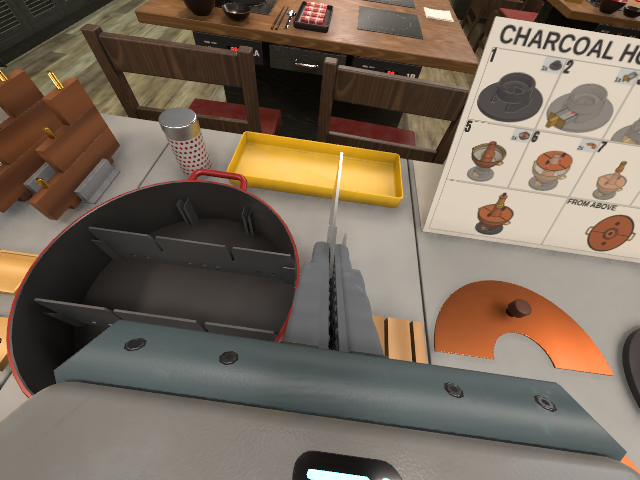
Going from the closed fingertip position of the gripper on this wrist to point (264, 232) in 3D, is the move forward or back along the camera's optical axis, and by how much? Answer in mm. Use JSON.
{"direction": "forward", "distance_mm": 215}

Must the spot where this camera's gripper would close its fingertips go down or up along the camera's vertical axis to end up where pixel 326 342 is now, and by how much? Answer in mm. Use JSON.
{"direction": "down", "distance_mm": 23}

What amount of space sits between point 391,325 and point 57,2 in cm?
361.9

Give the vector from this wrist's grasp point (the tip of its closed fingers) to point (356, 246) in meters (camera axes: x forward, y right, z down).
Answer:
(0.234, 0.054, -0.003)

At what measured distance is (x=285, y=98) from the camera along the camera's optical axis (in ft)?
4.814

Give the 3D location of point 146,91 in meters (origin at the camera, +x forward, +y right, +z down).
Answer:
(1.925, -1.266, -1.084)

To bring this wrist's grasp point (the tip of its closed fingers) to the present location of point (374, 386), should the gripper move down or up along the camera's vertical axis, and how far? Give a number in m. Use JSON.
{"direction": "down", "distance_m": 0.023}

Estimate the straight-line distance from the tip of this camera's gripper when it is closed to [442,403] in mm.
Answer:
148

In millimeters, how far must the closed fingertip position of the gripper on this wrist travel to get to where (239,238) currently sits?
256

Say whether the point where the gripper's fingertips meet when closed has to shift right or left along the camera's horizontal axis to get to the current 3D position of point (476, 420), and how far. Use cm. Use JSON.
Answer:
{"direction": "right", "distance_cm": 2.9}

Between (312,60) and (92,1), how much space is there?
3120 millimetres

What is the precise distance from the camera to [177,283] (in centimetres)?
37.3

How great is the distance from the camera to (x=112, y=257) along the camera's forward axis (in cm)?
38.0

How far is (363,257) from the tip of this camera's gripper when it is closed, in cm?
23.2

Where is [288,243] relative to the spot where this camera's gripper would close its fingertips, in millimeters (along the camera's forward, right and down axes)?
(145, -49, -9)

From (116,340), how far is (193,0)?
3.906 feet

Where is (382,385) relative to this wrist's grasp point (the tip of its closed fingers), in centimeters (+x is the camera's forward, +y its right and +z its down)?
(-14.1, 0.8, 2.3)

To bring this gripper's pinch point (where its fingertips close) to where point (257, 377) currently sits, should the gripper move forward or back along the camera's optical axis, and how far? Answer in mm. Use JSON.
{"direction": "back", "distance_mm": 145}

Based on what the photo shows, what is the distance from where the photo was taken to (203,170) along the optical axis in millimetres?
391

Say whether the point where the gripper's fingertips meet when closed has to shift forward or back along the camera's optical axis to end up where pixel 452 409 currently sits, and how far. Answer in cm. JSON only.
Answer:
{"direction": "back", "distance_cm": 14.5}
